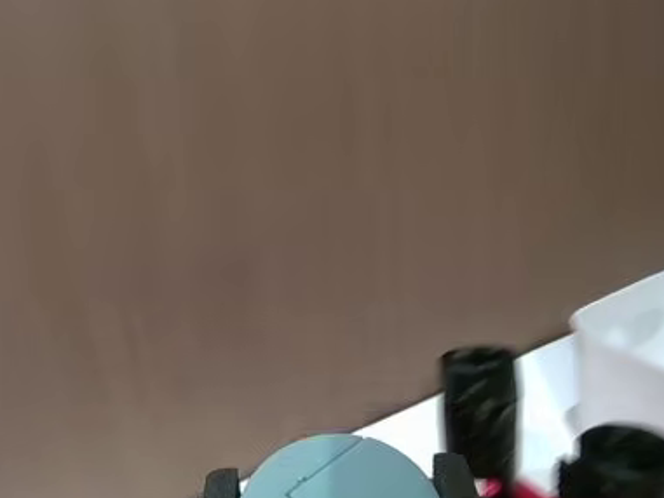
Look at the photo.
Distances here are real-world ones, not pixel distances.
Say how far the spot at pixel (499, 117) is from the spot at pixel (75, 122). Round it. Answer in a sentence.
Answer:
The Euclidean distance from the spot at pixel (499, 117) to the spot at pixel (75, 122) measures 0.35 m.
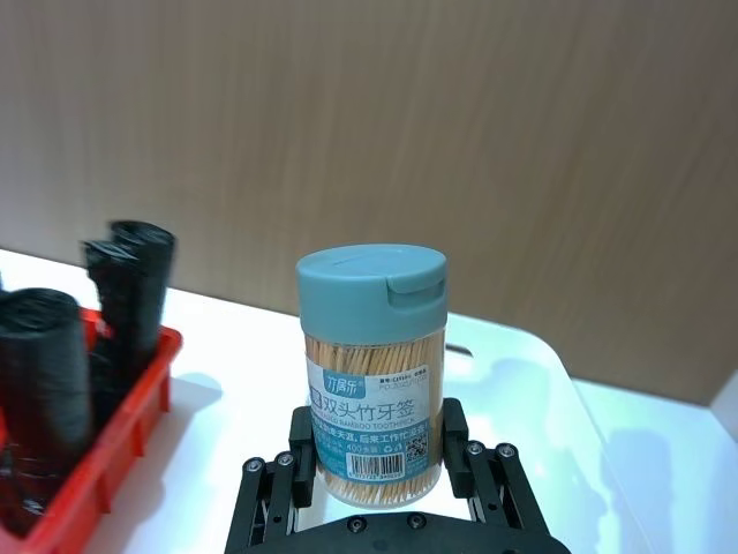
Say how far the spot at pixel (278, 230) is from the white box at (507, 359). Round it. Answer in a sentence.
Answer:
The Euclidean distance from the spot at pixel (278, 230) to the white box at (507, 359) measures 0.27 m.
